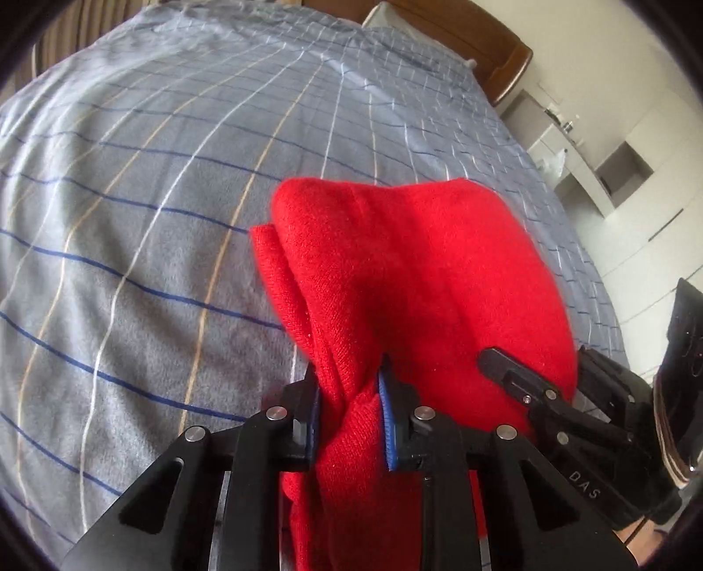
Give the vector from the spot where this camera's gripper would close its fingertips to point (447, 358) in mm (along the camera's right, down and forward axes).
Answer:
(52, 0, 2)

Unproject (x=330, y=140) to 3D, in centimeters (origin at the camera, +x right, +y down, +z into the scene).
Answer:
(-1.7, -14.4, 23.0)

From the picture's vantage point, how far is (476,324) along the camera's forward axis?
0.480 ft

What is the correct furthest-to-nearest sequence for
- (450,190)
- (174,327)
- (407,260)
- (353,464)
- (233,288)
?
(450,190)
(407,260)
(233,288)
(174,327)
(353,464)

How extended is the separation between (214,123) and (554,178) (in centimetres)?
183.8

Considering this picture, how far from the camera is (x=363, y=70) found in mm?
469

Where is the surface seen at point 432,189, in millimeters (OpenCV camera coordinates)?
(65, -79, 193)

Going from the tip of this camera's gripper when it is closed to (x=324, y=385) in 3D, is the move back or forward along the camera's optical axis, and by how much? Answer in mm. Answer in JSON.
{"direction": "back", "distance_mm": 34}

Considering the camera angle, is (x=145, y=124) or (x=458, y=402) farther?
(x=145, y=124)

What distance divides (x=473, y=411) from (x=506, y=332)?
5.4 centimetres

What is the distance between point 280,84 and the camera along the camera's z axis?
0.271m

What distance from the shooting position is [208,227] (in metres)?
0.137

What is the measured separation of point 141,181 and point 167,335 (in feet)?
0.364

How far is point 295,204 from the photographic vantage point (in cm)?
12.6

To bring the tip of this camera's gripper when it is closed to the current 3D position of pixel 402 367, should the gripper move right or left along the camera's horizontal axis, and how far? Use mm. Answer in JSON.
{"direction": "right", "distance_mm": 25}

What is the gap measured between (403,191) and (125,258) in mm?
187

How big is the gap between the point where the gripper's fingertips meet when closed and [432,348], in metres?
0.044

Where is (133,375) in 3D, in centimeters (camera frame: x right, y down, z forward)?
(-9.5, 3.7, 8.8)

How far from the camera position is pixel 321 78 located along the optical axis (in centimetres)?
33.8

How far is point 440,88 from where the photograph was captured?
693 millimetres

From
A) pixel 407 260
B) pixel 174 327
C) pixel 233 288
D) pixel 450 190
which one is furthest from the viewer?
pixel 450 190

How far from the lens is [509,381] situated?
11.7 cm

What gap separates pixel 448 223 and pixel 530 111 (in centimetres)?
181.3

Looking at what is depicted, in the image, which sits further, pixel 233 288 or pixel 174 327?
pixel 233 288

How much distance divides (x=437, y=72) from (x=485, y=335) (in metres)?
1.202

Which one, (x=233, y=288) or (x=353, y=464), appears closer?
(x=353, y=464)

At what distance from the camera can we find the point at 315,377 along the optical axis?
9.9 cm
